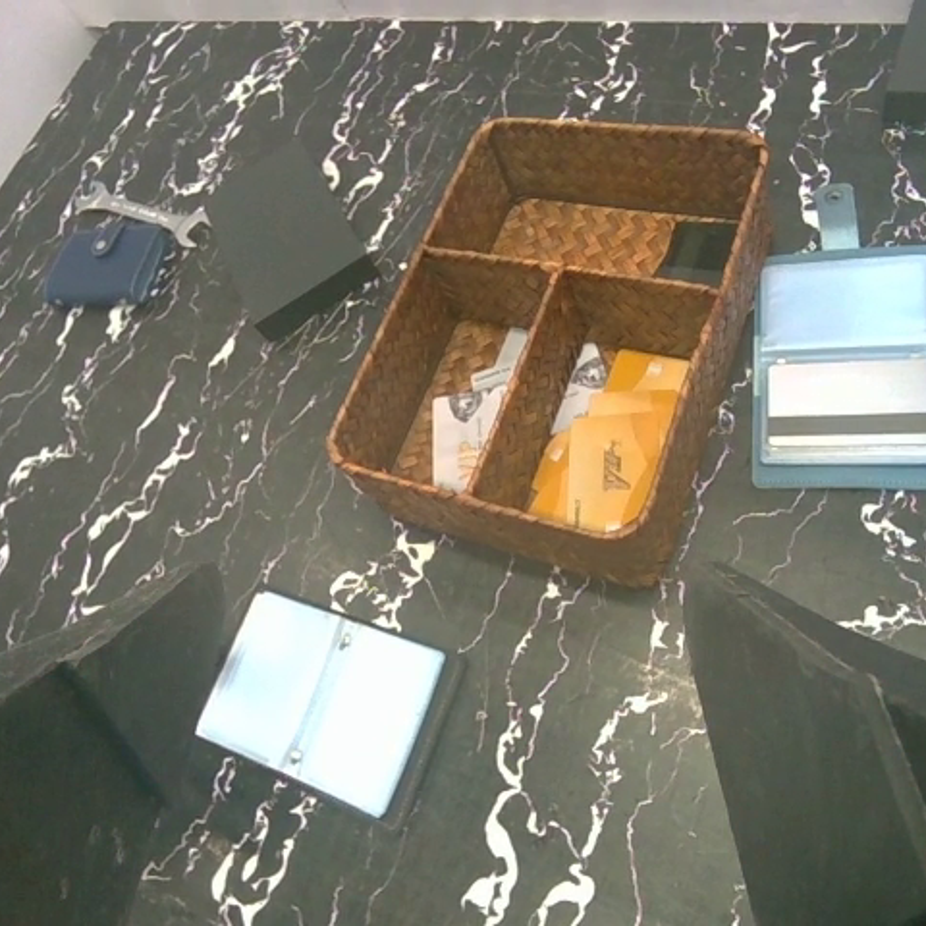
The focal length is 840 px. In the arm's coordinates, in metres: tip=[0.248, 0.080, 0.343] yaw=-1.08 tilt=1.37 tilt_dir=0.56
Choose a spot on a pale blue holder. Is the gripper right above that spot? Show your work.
Pale blue holder: at (849, 298)
Going straight down, the gripper lands at: (659, 791)
Error right in the picture ≈ 0.147 m
Error up in the picture ≈ 0.267 m
Picture right, in the arm's axes = (cos(yaw), sin(yaw)) = (cos(-1.08), sin(-1.08)) = (0.471, -0.882)
Picture up, in the arm's axes = (-sin(yaw), cos(yaw)) = (0.882, 0.471)
Move = error right * picture right + error up * picture up = 0.147 * (0.471, -0.882) + 0.267 * (0.882, 0.471) = (0.305, -0.004) m
New position = tip + move = (0.248, 0.080) + (0.305, -0.004) = (0.553, 0.076) m
Length of the move = sqrt(0.305^2 + (-0.004)^2) = 0.305 m
Lined up (within 0.02 m)? 0.305 >= 0.02, so no
